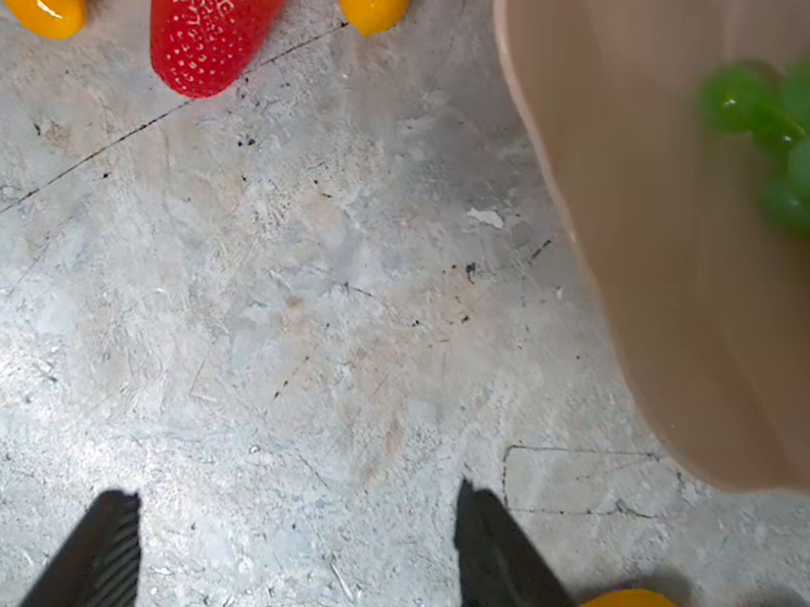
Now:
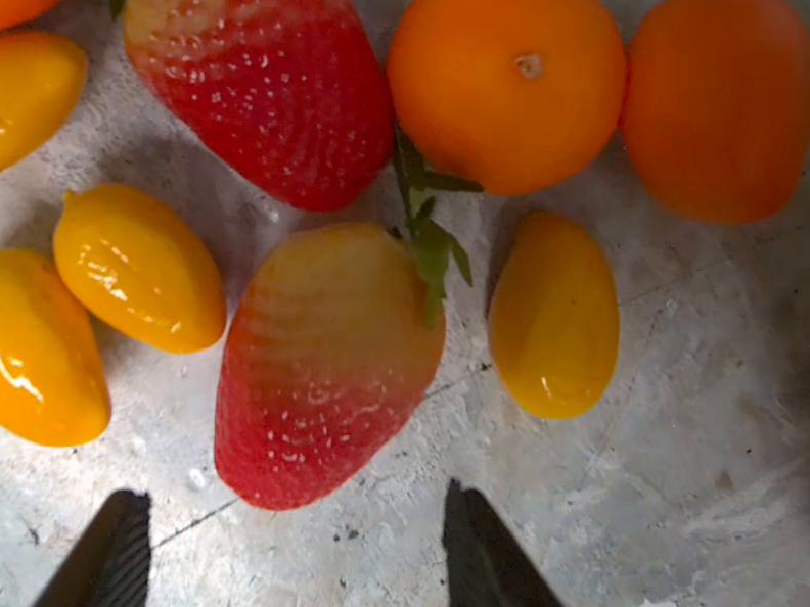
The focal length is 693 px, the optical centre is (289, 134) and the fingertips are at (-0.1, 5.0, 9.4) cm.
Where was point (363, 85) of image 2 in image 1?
out of view
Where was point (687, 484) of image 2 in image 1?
[499, 119]
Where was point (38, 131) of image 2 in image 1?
out of view
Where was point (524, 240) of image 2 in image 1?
out of view
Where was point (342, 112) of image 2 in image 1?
out of view
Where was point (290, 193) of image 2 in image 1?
out of view
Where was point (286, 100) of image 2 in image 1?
out of view
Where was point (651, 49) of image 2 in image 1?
out of view
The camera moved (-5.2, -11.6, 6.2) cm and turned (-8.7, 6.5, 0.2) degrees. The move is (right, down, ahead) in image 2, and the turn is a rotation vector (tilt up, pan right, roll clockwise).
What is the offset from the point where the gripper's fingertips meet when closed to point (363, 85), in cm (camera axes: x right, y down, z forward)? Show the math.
In image 1: out of view, so can't triangulate
Depth ≈ 12.6 cm
Right of the camera = (x − centre x) × depth ÷ focal length = (363 − 289) × 12.6 ÷ 693 = 1.3 cm
Down from the camera = (y − centre y) × depth ÷ focal length = (85 − 134) × 12.6 ÷ 693 = -0.9 cm
From the fingertips = (right, down, depth) − fingertips = (1.3, -0.9, 12.6) − (-0.1, 5.0, 9.4) = (1.4, -5.9, 3.2) cm
Between the fingers? no
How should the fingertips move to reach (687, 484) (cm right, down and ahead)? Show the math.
In image 1: (499, 119)
Lens distortion: small
Corrected for the turn = (499, 119) rotated by (8.7, -6.5, -0.2) degrees = (418, 14)
Disparity in y = 14 − 484 = -470 px
Pixels from centre = 14 − 134 = -120 px
Depth = (focal length × move down − pixels from centre × move ahead) ÷ disparity = (693 × (-11.6) − (-120) × 6.2) ÷ (-470) = (-8038.8 − (-744)) ÷ (-470) = -7294.8 ÷ (-470) = 15.5 cm
Right of the camera ≈ 8.9 cm
Down from the camera ≈ 7.4 cm
From the fingertips = (right, down, depth) − fingertips = (8.9, 7.4, 15.5) − (-0.1, 5.0, 9.4) = (9.0, 2.4, 6.1) cm
Between the fingers? no
